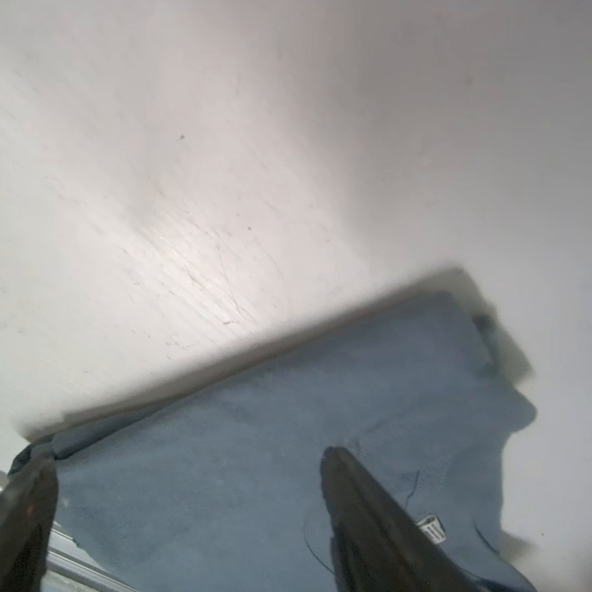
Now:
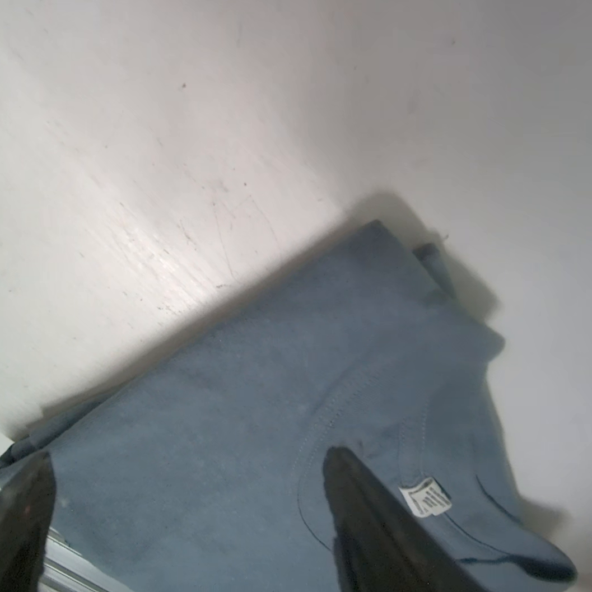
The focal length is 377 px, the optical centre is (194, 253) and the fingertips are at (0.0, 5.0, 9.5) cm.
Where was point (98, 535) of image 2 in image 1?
[107, 537]
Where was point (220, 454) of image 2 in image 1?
[240, 477]
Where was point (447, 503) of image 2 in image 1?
[443, 537]
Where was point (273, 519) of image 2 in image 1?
[277, 534]
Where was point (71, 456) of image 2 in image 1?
[92, 465]
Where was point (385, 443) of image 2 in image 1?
[402, 484]
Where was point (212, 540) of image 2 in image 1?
[215, 548]
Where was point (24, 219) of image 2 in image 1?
[29, 267]
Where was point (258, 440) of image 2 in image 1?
[281, 469]
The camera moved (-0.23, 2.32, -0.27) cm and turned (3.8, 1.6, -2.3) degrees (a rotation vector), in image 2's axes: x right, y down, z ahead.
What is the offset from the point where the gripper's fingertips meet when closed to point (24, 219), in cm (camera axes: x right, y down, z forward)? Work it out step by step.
Same point in image 1: (29, 267)
Lens distortion: small
With the camera's turn undone = (29, 267) rotated by (-3.8, -1.6, 2.3) degrees = (15, 285)
Disparity in y = 285 − 219 = 66 px
Pixels from centre = 285 − 253 = 32 px
Depth = (focal length × move down − pixels from centre × move ahead) / disparity = (377 × 2.32 − 32 × (-0.27)) / 66 = (874.64 − (-8.64)) / 66 = 883.28 / 66 = 13.4 cm
Right of the camera = (x − centre x) × depth / focal length = (24 − 194) × 13.4 / 377 = -6.0 cm
Down from the camera = (y − centre y) × depth / focal length = (219 − 253) × 13.4 / 377 = -1.2 cm
From the fingertips = (right, down, depth) − fingertips = (-6.0, -1.2, 13.4) − (0.0, 5.0, 9.5) = (-6.0, -6.2, 3.9) cm
Would closing now pinch that exact spot? no
